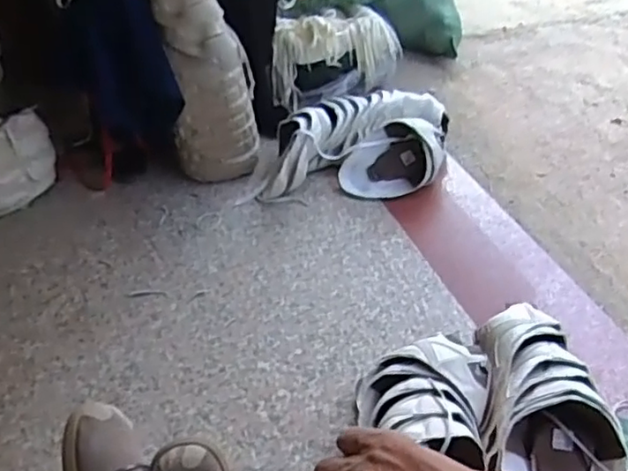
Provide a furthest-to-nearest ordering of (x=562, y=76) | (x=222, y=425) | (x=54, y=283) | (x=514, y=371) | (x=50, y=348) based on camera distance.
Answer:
(x=562, y=76) > (x=54, y=283) > (x=50, y=348) > (x=222, y=425) > (x=514, y=371)

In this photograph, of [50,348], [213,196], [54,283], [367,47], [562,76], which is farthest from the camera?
[562,76]

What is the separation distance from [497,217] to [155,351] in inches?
28.83

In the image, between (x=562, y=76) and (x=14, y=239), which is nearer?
(x=14, y=239)

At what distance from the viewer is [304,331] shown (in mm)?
1133

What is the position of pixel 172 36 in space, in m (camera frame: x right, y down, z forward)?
(-0.274, -0.392, 1.317)

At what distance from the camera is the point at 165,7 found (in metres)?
1.31

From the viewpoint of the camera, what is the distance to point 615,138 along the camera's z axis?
1.70 metres

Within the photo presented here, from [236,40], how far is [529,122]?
869 millimetres

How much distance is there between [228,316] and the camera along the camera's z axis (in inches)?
46.62

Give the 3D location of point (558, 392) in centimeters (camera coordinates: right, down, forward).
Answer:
(32.9, 21.2, 83.2)

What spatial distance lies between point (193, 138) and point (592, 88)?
1332 millimetres

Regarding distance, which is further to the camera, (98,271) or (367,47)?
(367,47)

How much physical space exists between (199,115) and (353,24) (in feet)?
1.86

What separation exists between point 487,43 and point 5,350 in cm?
177.7

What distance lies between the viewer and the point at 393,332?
1.11 m

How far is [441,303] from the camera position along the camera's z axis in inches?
45.32

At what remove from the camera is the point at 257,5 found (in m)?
1.46

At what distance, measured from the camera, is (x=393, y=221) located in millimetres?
1344

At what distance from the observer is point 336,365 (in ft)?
3.51

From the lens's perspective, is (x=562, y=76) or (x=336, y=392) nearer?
(x=336, y=392)

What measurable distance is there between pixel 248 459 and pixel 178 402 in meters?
0.16

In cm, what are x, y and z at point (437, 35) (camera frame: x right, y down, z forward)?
(39.1, -63.3, 200.7)
